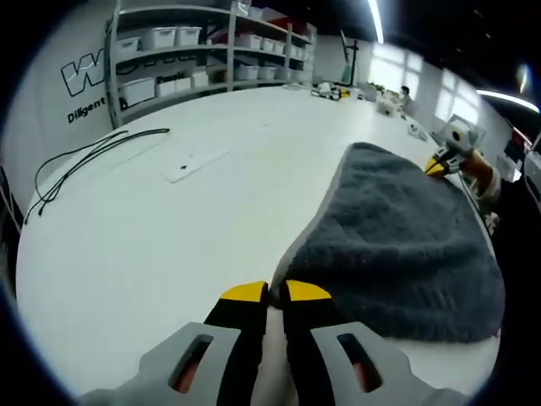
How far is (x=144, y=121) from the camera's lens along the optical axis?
480 millimetres

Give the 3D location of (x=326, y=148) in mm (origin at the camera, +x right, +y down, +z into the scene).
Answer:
(99, -102, 316)

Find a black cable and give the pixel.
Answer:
(85, 156)

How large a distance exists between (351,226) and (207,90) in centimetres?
294.8

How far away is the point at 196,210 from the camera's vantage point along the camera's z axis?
178mm

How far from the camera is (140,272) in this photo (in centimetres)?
11.6

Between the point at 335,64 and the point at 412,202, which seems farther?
the point at 335,64

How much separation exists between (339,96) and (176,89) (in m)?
1.94

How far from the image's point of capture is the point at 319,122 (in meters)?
0.46

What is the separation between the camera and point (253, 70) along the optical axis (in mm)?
2332

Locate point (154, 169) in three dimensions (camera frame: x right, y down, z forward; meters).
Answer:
(-0.189, -0.053, 0.235)

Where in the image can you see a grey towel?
(398,245)

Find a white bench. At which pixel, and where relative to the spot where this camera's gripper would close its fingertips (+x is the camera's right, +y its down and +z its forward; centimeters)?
[153,228], offset (-12.2, -2.4, 2.9)

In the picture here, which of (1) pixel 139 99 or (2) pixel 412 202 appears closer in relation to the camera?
(2) pixel 412 202

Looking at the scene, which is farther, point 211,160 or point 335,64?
point 335,64

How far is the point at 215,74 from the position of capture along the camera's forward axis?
7.407 feet

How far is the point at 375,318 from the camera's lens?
96 mm

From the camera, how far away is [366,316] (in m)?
0.10

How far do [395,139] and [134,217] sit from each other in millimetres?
680

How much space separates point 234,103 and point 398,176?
606mm
